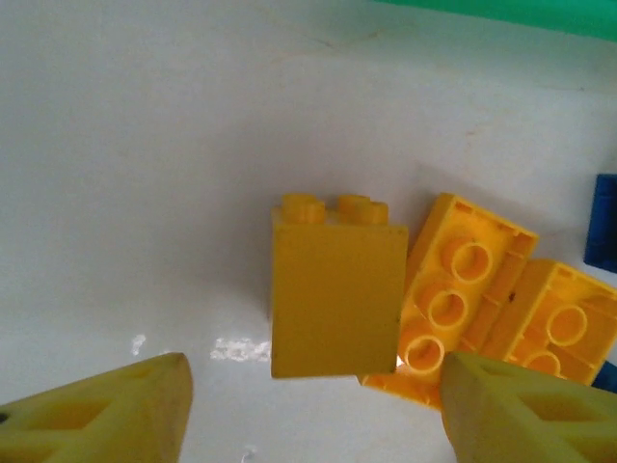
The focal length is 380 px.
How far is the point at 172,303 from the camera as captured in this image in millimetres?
116

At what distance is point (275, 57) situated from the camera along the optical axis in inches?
4.17

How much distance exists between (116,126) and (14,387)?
86 mm

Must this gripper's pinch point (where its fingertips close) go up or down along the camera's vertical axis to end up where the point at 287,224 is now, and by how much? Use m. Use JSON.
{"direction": "up", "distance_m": 0.036}

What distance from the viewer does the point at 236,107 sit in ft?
0.352

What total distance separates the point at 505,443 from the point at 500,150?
0.088 m

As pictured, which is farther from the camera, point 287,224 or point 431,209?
point 431,209

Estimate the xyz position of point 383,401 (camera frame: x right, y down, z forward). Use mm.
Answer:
(26, 60, 132)

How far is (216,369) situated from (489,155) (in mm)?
111

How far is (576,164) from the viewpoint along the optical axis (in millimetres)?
124

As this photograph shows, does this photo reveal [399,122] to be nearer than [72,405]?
No

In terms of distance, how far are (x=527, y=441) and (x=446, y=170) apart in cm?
8.1

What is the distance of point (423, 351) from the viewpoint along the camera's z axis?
4.65 inches

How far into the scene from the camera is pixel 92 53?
100 mm

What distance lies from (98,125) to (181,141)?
0.074 ft

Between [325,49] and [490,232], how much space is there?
72mm

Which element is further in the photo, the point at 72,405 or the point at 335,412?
the point at 335,412

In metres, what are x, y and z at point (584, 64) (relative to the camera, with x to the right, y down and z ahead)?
(0.086, -0.052, 0.118)

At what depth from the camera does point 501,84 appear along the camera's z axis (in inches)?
4.55

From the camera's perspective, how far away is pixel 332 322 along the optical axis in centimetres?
8.9

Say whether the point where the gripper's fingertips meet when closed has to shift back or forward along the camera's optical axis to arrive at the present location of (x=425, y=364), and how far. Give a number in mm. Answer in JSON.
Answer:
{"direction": "forward", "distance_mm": 24}

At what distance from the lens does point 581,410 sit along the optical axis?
6.6 centimetres

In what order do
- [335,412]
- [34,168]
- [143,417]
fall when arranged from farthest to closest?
[335,412] → [34,168] → [143,417]

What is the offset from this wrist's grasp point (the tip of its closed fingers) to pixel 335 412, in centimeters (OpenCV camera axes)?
(0.7, 2.8, 3.7)

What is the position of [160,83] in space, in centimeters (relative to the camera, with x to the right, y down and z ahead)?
(-4.1, -4.1, 10.4)

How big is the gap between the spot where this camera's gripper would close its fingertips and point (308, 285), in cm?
2.3

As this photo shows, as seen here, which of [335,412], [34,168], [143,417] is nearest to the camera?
[143,417]
